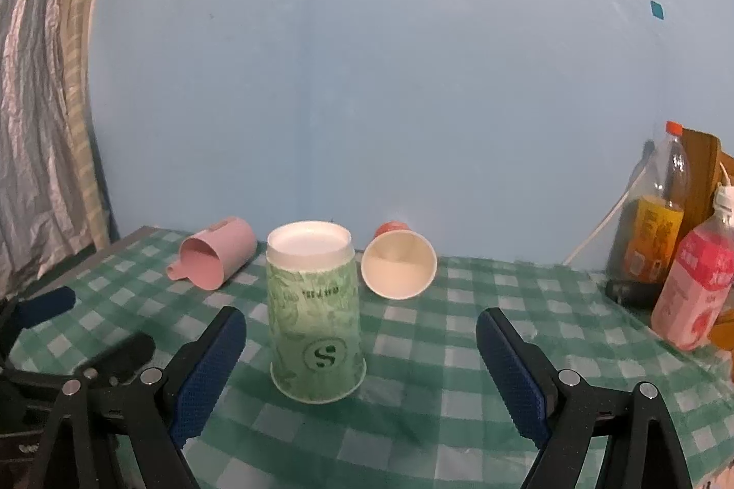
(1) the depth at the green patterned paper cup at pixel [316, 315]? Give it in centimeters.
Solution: Maybe 19.7 centimeters.
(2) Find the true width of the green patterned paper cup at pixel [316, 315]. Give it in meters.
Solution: My estimate is 0.064 meters.
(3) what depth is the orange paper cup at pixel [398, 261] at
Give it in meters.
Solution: About 0.417 meters.
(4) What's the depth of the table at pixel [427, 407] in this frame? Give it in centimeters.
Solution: Estimated at 21.9 centimeters.
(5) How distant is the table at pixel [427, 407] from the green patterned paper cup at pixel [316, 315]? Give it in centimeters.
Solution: About 12.0 centimeters apart.
